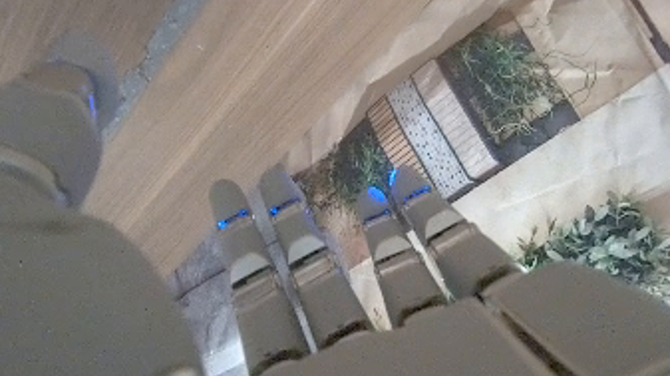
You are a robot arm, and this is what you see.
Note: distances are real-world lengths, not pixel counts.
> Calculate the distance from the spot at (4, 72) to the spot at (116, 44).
Just about 5.0 centimetres.
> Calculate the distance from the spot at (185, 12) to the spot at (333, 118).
Just about 26.4 centimetres.
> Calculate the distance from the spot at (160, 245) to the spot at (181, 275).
Just about 12.7 centimetres.
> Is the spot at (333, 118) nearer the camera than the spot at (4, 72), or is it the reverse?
I'd say the spot at (4, 72).
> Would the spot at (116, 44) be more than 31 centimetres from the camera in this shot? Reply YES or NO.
NO
